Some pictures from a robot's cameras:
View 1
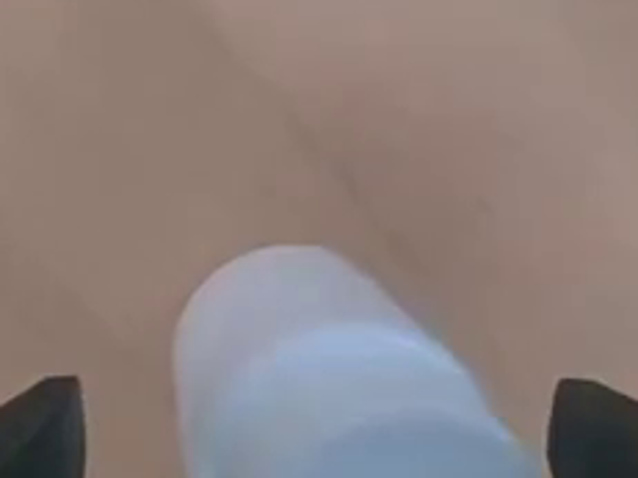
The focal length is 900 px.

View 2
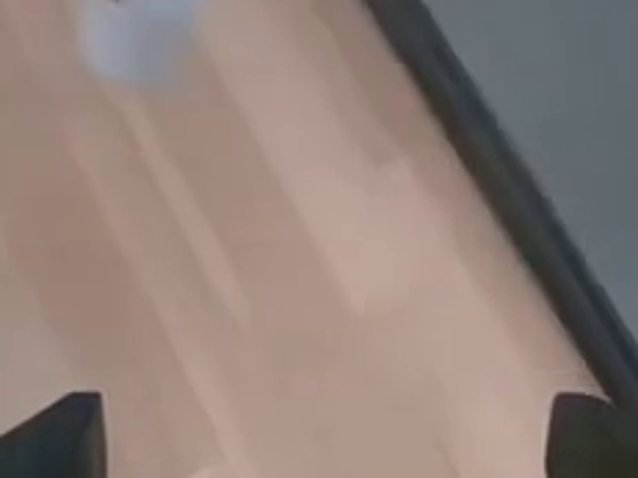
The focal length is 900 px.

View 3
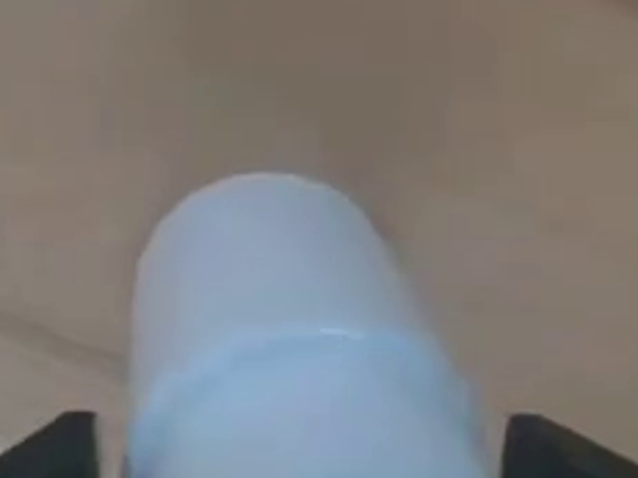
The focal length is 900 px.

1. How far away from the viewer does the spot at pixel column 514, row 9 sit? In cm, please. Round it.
~14 centimeters.
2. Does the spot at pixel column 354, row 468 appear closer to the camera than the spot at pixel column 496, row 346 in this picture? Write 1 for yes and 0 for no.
1
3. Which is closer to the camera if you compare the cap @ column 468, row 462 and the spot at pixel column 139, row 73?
The cap @ column 468, row 462.
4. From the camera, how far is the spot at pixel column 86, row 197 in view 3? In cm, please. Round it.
~14 centimeters.
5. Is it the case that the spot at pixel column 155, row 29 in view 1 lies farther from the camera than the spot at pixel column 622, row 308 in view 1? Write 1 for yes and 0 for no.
0
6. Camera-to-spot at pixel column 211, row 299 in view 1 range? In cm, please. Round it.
~16 centimeters.
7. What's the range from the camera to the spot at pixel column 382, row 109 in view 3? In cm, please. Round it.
~15 centimeters.
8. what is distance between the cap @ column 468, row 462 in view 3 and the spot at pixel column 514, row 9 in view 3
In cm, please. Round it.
~8 centimeters.
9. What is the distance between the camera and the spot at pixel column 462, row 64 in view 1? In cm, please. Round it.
~17 centimeters.
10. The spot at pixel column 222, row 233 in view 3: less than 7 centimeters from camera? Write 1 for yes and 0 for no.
0
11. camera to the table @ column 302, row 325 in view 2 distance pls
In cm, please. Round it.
~45 centimeters.
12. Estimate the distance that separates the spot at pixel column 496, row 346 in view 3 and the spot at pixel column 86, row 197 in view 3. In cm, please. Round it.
~8 centimeters.
